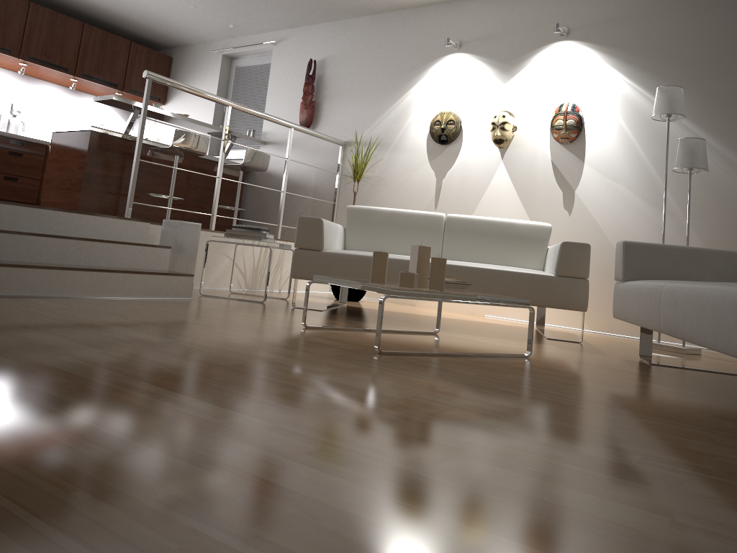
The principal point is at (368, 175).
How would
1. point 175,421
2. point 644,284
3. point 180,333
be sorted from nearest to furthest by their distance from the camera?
point 175,421 < point 180,333 < point 644,284

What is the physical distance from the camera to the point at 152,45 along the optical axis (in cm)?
817

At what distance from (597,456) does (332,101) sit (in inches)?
214

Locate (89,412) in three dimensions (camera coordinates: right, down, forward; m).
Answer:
(-0.53, 0.45, 1.20)

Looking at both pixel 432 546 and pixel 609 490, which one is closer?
pixel 432 546

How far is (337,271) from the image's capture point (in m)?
3.85

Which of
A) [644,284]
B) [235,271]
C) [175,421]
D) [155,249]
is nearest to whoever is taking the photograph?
[175,421]

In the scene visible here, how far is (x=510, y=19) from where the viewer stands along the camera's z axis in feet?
18.0

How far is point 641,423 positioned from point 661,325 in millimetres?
820

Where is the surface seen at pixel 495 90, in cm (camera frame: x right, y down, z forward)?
(110, -74, 544)

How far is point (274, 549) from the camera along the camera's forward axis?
0.73 metres

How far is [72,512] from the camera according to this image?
2.51 feet

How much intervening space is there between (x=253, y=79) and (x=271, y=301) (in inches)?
147

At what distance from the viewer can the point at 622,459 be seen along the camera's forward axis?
1272 millimetres

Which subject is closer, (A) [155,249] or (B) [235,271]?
(A) [155,249]

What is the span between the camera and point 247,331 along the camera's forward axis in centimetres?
261

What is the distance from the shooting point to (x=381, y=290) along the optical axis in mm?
2475

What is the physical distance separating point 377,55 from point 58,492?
5679 millimetres

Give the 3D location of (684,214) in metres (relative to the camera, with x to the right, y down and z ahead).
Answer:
(2.22, 0.28, 4.43)

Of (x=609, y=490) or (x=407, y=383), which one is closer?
(x=609, y=490)

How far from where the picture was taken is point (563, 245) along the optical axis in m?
3.66

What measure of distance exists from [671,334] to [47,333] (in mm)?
2124

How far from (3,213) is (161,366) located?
2.21 metres
